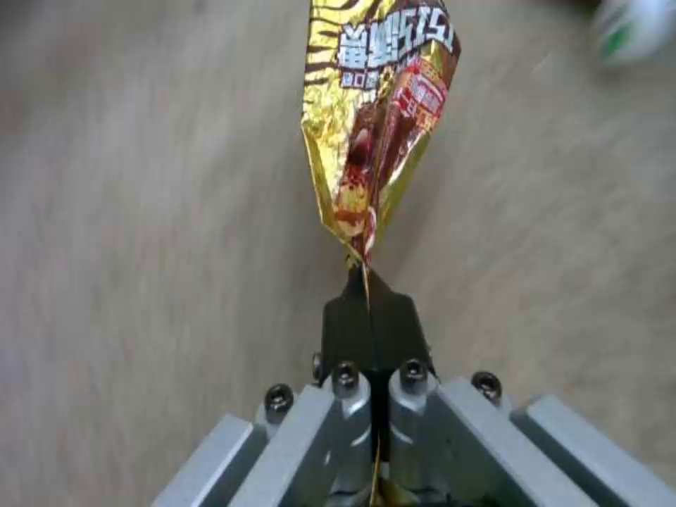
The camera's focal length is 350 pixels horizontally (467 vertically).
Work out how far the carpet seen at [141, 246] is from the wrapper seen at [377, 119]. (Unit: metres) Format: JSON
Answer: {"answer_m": 0.129}
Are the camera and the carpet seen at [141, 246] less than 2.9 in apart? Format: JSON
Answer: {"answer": false}
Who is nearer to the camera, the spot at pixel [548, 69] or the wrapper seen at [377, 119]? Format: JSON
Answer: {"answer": "wrapper seen at [377, 119]"}
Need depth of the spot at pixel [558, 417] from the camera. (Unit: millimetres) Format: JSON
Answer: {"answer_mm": 68}
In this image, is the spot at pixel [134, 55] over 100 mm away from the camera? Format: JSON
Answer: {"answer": true}
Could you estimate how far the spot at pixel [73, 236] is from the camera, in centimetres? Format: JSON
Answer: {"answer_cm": 18.0}
